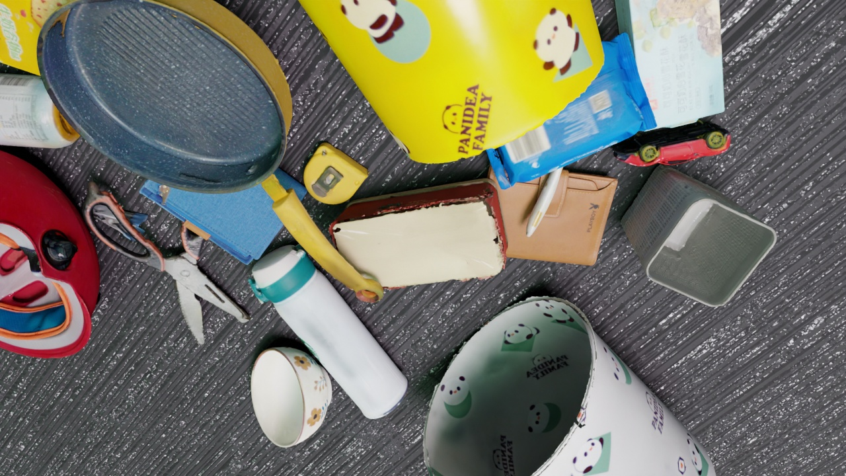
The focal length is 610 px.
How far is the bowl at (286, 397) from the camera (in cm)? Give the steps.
Opposite edges: (289, 347), (289, 447)
Physical size across the line of sight ≈ 11.8 cm
Size in the image = 447 - 347 = 100 px
Distance = focal length × physical size / size in the image = 610 × 11.8 / 100 = 72.0 cm
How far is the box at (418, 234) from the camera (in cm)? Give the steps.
Opposite edges: (339, 252), (503, 224)
Physical size across the line of sight ≈ 16.7 cm
Size in the image = √((503 - 339)² + (252 - 224)²) = 166 px
Distance = focal length × physical size / size in the image = 610 × 16.7 / 166 = 61.4 cm
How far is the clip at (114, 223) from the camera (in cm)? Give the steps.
Opposite edges: (92, 208), (146, 220)
Physical size across the line of sight ≈ 6.0 cm
Size in the image = √((146 - 92)² + (220 - 208)²) = 55 px
Distance = focal length × physical size / size in the image = 610 × 6.0 / 55 = 66.5 cm
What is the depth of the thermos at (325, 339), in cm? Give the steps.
Opposite edges: (263, 256), (392, 409)
Physical size across the line of sight ≈ 22.6 cm
Size in the image = √((392 - 263)² + (409 - 256)²) = 200 px
Distance = focal length × physical size / size in the image = 610 × 22.6 / 200 = 68.9 cm
